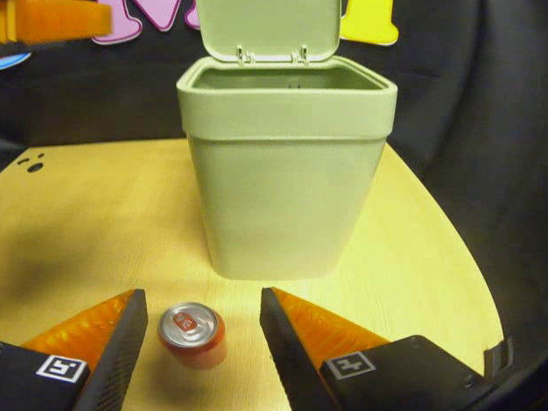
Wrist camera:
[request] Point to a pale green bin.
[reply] x=285, y=174
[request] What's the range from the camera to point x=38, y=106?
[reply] around 49.0 cm
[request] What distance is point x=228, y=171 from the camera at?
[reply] around 24.2 cm
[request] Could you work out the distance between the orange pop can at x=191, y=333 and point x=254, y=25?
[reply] around 39.1 cm
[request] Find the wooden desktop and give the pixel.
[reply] x=60, y=235
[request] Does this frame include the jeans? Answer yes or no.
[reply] no
